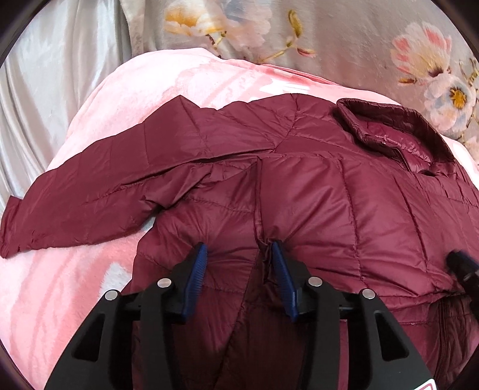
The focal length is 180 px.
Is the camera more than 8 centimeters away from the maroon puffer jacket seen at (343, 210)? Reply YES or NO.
YES
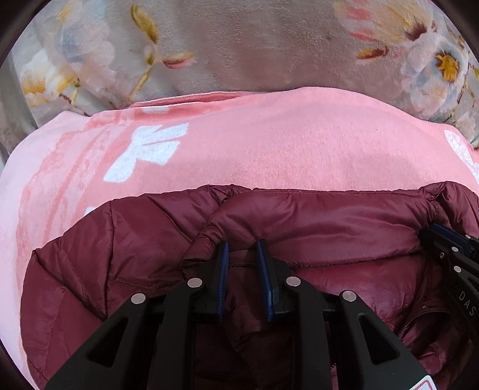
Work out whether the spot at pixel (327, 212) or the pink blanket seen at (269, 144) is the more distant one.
pink blanket seen at (269, 144)
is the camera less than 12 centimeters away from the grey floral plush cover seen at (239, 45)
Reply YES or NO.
NO
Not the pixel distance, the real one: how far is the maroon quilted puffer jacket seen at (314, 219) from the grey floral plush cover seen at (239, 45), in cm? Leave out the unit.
21
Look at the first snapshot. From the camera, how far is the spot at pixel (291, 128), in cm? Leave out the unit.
21
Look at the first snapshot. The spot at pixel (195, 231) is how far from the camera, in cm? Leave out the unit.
12
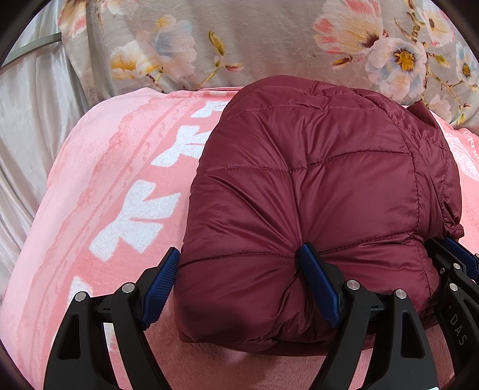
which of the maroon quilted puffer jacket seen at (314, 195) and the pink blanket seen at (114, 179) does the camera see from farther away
pink blanket
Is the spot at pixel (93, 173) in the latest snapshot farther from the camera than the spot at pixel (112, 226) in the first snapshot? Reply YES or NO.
YES
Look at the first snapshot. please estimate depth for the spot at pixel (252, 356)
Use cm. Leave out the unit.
7
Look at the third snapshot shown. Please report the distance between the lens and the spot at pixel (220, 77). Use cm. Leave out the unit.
39
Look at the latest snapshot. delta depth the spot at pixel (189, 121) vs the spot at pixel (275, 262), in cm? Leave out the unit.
23
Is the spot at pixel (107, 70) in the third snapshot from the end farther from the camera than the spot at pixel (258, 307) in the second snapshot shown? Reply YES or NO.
YES
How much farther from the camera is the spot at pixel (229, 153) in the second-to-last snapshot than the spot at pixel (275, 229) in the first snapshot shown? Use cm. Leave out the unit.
4
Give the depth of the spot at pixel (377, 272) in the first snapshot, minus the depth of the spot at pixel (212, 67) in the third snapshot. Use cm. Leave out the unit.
-27
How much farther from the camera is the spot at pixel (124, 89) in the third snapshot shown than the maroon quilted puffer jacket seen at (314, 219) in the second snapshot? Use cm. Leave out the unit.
29
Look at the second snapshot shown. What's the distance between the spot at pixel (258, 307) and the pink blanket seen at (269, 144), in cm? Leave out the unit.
14
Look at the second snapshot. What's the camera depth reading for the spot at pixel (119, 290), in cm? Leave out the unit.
9
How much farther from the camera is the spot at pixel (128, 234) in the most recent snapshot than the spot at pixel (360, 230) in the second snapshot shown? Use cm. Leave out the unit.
7
